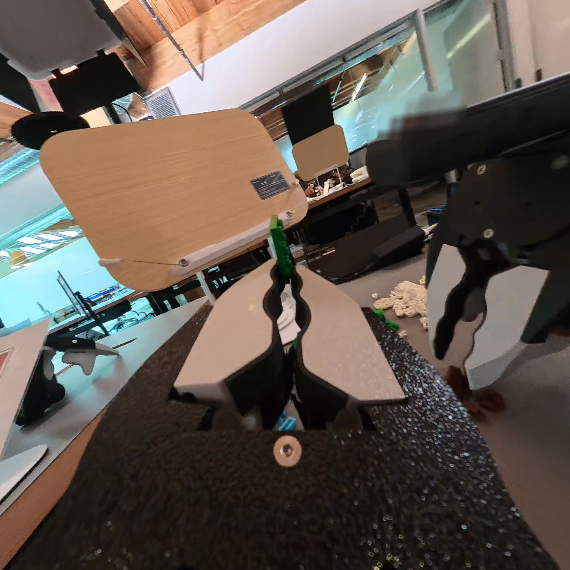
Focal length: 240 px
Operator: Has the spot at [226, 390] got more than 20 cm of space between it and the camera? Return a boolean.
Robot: false
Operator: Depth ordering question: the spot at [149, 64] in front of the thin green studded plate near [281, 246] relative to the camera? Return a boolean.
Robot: false
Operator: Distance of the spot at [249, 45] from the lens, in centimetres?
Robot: It's 311.4 cm away.
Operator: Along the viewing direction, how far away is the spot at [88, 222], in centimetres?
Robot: Around 29.2 cm.
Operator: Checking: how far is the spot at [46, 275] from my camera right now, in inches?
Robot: It's about 140.8 in away.
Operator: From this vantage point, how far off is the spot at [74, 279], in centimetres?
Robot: About 369.4 cm.
